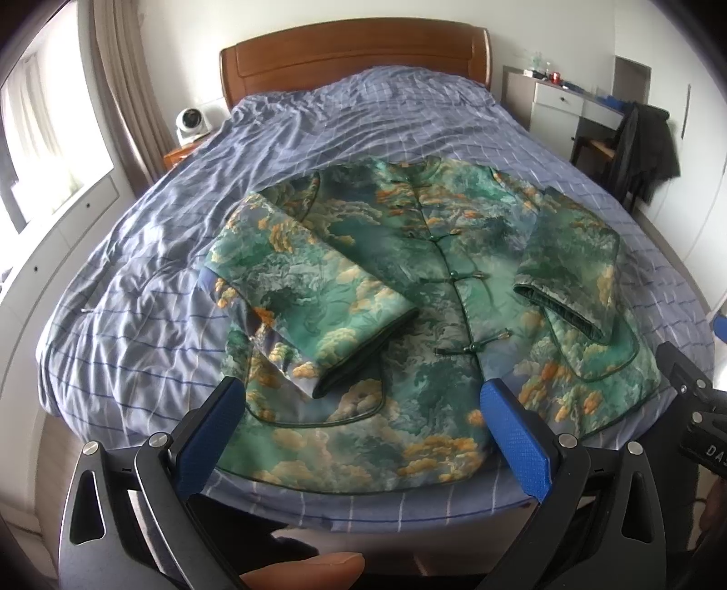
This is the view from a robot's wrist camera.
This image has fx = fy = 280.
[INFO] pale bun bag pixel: No pale bun bag in this image.
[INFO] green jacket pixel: (454,253)
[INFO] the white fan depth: 1519 mm.
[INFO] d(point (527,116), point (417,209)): 1667 mm.
